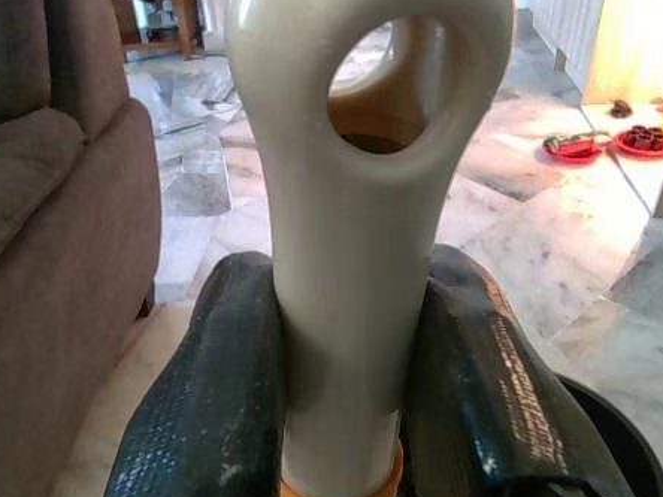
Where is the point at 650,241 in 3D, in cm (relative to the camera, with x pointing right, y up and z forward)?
(73.5, 1.7, 145.2)

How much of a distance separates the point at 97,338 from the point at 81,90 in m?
0.38

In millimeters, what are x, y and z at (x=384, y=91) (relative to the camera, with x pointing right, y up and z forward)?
(6, 17, 68)

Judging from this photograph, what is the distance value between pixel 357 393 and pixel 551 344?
1184 mm

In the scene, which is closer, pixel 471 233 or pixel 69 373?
pixel 69 373

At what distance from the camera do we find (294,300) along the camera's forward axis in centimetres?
7.8

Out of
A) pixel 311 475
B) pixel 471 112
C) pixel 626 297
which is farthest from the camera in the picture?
pixel 626 297

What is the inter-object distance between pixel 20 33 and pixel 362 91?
92.8cm

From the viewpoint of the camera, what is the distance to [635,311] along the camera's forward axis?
125.6 centimetres

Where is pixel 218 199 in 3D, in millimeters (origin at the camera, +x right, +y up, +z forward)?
(-315, 136, 1680)

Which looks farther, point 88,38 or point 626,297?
point 626,297

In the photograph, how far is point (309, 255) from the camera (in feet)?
0.24

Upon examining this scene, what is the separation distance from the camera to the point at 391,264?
0.07 meters

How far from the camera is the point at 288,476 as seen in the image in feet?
0.33

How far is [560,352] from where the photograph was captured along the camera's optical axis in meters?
1.16

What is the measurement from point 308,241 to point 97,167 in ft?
2.99

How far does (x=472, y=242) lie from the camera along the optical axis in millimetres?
1469

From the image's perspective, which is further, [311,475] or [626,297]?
[626,297]

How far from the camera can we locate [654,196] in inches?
62.55

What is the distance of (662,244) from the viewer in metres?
1.44

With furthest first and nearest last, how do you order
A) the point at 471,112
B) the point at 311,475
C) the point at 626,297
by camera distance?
the point at 626,297 > the point at 311,475 > the point at 471,112

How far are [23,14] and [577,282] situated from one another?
115.2 centimetres

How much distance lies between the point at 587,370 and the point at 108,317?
0.84m
